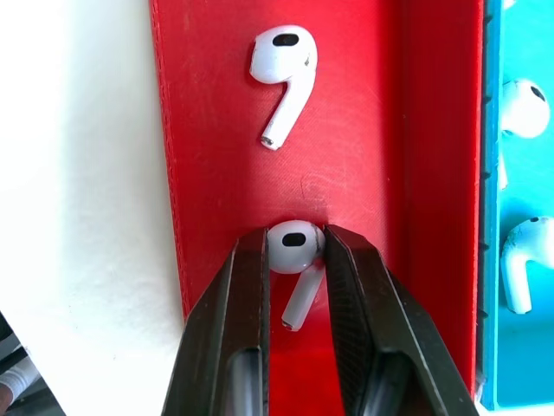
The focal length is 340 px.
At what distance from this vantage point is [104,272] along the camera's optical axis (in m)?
0.099

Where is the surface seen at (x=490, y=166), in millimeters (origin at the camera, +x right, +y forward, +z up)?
(50, 78, 9)

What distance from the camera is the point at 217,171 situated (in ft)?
0.315

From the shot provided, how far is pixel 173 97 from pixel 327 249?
0.060 metres

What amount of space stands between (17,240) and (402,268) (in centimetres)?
11.4

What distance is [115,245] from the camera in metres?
0.098

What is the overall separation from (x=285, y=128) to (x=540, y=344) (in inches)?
4.38

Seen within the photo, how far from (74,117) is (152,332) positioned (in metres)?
0.066

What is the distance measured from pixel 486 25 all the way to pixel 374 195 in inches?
1.95

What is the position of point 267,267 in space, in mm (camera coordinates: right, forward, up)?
(-1, 78, -14)

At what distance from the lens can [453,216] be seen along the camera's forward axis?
0.083 meters

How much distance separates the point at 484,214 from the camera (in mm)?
80

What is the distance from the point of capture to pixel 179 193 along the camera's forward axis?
0.316ft

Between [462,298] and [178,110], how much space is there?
87mm

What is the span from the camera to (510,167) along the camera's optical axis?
0.109 m

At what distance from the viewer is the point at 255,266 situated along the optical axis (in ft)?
0.237

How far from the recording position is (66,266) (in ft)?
0.320

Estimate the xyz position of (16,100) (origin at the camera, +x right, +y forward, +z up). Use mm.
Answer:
(-69, 90, 29)
